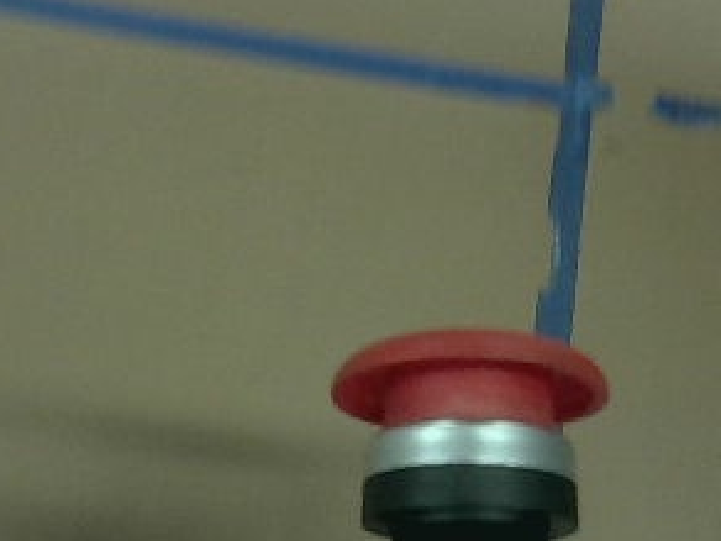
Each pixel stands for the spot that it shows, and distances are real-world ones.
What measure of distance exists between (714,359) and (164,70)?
0.176 metres

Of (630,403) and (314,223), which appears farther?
(314,223)

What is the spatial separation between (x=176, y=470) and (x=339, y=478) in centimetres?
4.1

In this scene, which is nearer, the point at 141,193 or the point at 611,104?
the point at 141,193

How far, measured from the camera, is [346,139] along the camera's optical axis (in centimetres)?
33.2

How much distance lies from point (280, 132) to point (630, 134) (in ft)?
0.334

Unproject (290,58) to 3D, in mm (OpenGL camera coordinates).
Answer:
(-21, 62, -344)

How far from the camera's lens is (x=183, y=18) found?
1.146 ft

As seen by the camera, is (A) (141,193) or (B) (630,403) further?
(A) (141,193)

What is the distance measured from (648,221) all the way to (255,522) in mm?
139

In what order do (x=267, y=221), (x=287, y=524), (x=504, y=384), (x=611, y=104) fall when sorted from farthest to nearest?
(x=611, y=104), (x=267, y=221), (x=287, y=524), (x=504, y=384)

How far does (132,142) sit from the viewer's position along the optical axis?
328mm

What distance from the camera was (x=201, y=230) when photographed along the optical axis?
31.6 centimetres

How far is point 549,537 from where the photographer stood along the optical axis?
0.148 metres

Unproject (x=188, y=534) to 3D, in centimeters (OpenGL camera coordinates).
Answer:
(-4.2, -6.5, -27.6)

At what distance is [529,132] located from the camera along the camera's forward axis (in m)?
0.336

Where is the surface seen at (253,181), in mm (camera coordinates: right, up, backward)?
(-30, 25, -324)

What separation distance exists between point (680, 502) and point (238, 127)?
16.0cm

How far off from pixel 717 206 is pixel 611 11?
73 mm

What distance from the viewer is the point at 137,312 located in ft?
0.995

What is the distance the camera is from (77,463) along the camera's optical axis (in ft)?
0.928

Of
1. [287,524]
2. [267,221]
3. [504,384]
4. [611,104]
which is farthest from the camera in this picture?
[611,104]

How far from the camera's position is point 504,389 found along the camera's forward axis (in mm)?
145
